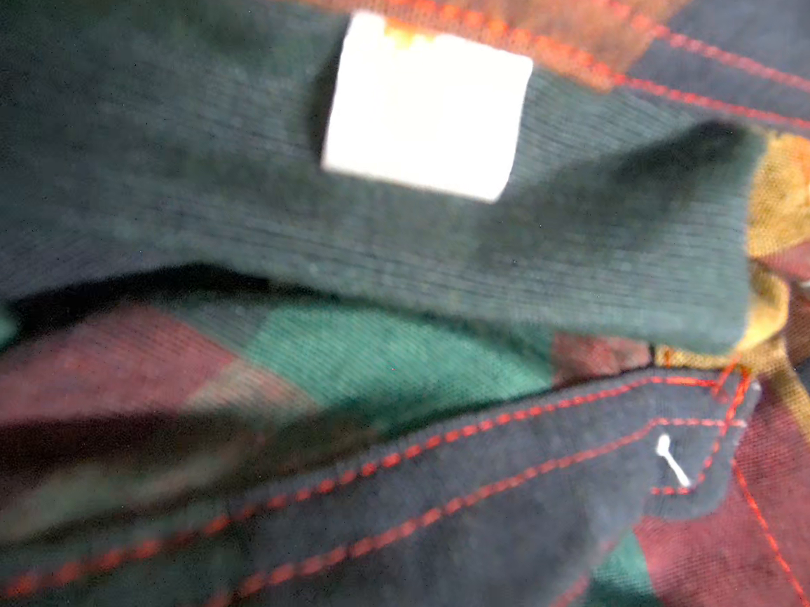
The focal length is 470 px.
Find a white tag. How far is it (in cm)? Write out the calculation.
Pixel: (426, 108)
Edges: (335, 88), (518, 125)
Apparent span = √((518 - 335)² + (125 - 88)²) = 187 px
Actual span ≈ 2.4 cm
Distance from the camera = focal length · actual span / apparent span = 470 · 2.4 / 187 = 6.0 cm
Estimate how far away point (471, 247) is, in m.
0.063
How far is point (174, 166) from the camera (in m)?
0.056
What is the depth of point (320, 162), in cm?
6.1
